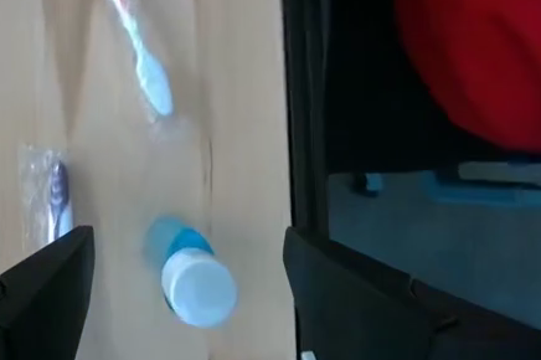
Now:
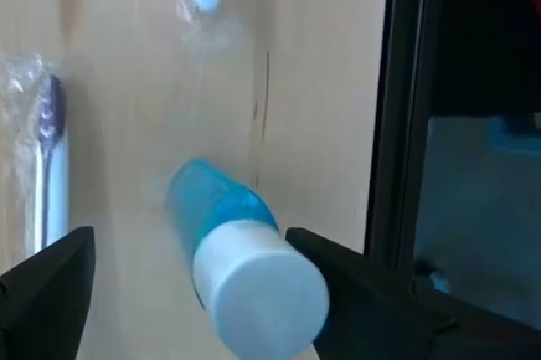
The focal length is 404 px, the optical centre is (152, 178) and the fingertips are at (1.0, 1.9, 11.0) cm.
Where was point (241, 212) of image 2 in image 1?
[191, 244]
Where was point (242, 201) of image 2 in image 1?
[192, 237]
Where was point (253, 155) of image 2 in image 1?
[206, 211]
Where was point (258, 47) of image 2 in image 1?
[203, 135]
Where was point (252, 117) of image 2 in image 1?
[202, 183]
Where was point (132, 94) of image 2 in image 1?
[116, 172]
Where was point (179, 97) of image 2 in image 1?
[150, 172]
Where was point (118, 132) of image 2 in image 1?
[107, 199]
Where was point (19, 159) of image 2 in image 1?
[36, 222]
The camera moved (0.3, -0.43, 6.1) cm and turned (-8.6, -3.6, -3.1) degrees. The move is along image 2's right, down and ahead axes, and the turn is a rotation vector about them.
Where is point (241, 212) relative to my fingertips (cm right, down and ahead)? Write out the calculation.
Match in image 1: (191, 244)
Lens distortion: small
Without the rotation = (191, 244) rotated by (8.6, 3.6, 3.1) degrees = (214, 186)
Shift in x = 214 - 241 = -27 px
Pixels from centre = 214 - 152 = 62 px
Depth = (focal length · move right - pixels from centre · move ahead) / shift = (404 · 0.3 - 62 · 6.1) / (-27) = (121.2 - 378.2) / (-27) = -257 / (-27) = 9.5 cm
Right of the camera = (x - centre x) · depth / focal length = (241 - 152) · 9.5 / 404 = 2.1 cm
Down from the camera = (y - centre y) · depth / focal length = (212 - 178) · 9.5 / 404 = 0.8 cm
From the fingertips = (right, down, depth) - fingertips = (2.1, 0.8, 9.5) - (1.0, 1.9, 11.0) = (1.1, -1.1, -1.5) cm
Would the fingertips close on that exact spot? maybe
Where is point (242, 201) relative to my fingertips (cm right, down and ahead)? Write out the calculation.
Match in image 1: (192, 237)
Lens distortion: small
Without the rotation = (192, 237) rotated by (8.6, 3.6, 3.1) degrees = (216, 179)
Shift in x = 216 - 242 = -26 px
Pixels from centre = 216 - 152 = 64 px
Depth = (focal length · move right - pixels from centre · move ahead) / shift = (404 · 0.3 - 64 · 6.1) / (-26) = (121.2 - 390.4) / (-26) = -269.2 / (-26) = 10.4 cm
Right of the camera = (x - centre x) · depth / focal length = (242 - 152) · 10.4 / 404 = 2.3 cm
Down from the camera = (y - centre y) · depth / focal length = (201 - 178) · 10.4 / 404 = 0.6 cm
From the fingertips = (right, down, depth) - fingertips = (2.3, 0.6, 10.4) - (1.0, 1.9, 11.0) = (1.3, -1.3, -0.6) cm
Would the fingertips close on that exact spot? maybe
